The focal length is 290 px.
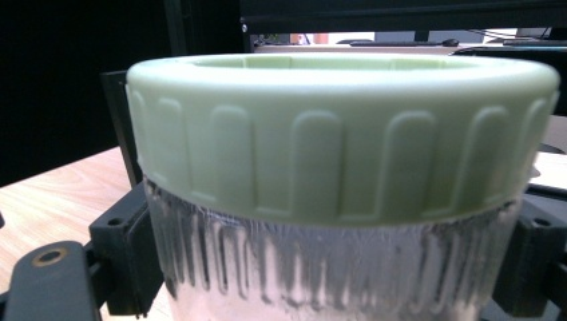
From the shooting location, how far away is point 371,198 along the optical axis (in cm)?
4.3

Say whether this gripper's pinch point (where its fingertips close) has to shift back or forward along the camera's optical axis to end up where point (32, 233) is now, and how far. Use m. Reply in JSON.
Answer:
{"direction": "forward", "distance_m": 0.150}

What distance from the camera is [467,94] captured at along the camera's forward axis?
0.127ft

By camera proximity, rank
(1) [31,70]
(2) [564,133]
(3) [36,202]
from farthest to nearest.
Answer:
(2) [564,133]
(1) [31,70]
(3) [36,202]

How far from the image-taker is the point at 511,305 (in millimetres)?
70

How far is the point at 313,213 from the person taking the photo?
0.145 ft

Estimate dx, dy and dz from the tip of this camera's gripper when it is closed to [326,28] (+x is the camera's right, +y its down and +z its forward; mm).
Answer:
(39, -150, 204)

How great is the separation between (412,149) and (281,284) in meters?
0.03

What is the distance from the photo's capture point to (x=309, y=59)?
11.8 cm

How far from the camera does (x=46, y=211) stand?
0.969 ft

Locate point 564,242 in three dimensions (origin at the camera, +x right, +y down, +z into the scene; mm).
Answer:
(63, 18, 65)

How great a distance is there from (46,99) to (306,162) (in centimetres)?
133.7

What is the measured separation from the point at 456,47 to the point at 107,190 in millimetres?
1473

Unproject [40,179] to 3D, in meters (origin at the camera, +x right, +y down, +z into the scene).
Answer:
(-0.307, 0.025, 0.365)

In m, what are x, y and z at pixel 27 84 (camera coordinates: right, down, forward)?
(-0.872, -0.256, 0.985)

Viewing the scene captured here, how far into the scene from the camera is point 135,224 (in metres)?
0.07

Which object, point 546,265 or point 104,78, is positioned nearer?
point 546,265

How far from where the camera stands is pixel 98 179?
0.36 m

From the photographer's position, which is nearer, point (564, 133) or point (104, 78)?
point (104, 78)

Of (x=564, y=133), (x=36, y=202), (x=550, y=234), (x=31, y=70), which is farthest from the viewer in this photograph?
(x=564, y=133)

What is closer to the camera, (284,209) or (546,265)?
(284,209)

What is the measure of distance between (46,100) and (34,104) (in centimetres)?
4.0

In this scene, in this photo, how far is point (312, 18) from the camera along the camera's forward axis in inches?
12.55

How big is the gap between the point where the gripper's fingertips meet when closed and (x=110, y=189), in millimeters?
311

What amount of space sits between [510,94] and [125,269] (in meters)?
0.08

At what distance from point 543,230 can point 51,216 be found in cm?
36.9

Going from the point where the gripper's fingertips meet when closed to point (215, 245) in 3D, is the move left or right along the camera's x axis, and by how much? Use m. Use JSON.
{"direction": "left", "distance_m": 0.021}
